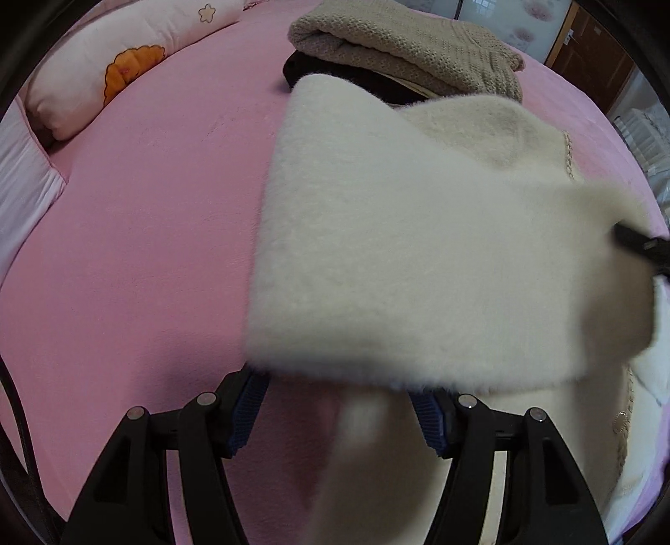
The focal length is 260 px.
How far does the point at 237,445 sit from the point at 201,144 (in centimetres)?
20.0

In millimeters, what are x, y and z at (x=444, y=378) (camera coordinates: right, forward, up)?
(42, 87, -35)

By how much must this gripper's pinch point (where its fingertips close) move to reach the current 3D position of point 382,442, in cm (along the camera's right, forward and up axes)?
(2.2, -2.9, -3.7)

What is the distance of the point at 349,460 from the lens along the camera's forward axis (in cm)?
9.7

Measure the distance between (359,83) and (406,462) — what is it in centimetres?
28.0

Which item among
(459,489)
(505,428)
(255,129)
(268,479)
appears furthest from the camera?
(255,129)

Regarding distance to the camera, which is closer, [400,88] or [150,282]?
[150,282]

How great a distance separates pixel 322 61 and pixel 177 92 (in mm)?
178

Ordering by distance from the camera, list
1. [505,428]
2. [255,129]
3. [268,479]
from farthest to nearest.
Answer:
[255,129] → [268,479] → [505,428]

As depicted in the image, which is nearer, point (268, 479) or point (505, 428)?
point (505, 428)

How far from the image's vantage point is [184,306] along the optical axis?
0.383 ft

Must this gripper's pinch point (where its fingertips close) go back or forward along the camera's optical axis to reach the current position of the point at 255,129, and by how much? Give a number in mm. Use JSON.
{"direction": "forward", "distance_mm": 37}

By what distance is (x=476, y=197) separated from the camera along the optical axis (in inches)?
5.11

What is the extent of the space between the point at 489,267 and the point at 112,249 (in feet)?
0.754

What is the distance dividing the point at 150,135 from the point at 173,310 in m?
0.187

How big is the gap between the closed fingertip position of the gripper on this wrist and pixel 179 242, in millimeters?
107

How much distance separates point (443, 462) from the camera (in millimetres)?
97

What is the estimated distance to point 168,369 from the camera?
104 millimetres

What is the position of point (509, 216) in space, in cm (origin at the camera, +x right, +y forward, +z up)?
(11.0, 13.2, 4.2)

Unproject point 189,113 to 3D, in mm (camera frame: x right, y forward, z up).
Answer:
(-138, 180, 164)

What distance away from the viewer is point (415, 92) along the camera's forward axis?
0.593ft

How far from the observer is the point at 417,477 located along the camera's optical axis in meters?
0.095

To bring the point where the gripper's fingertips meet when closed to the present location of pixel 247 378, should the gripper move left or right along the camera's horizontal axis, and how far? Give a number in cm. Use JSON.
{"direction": "left", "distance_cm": 3.1}

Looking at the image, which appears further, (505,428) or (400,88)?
(400,88)

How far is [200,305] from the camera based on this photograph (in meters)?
0.118

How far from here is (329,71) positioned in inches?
6.95
